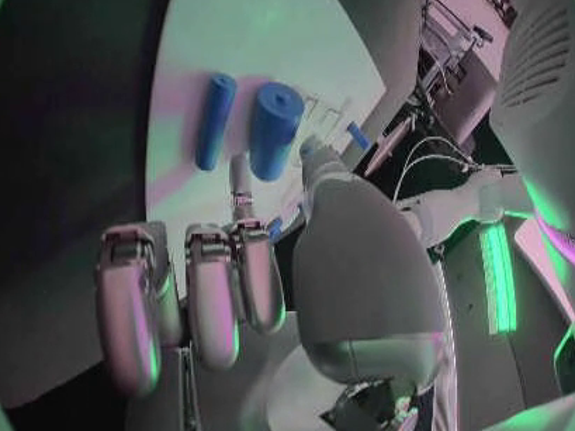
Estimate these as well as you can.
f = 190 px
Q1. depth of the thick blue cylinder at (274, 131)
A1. The camera sees the thick blue cylinder at (274, 131) at a depth of 12.2 centimetres.

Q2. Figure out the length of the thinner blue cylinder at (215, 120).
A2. Measured end to end, the thinner blue cylinder at (215, 120) is approximately 5.0 centimetres.

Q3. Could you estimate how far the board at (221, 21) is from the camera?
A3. The board at (221, 21) lies at roughly 7.4 centimetres from the camera.

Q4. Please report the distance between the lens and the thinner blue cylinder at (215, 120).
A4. The thinner blue cylinder at (215, 120) has a depth from the camera of 9.7 centimetres.

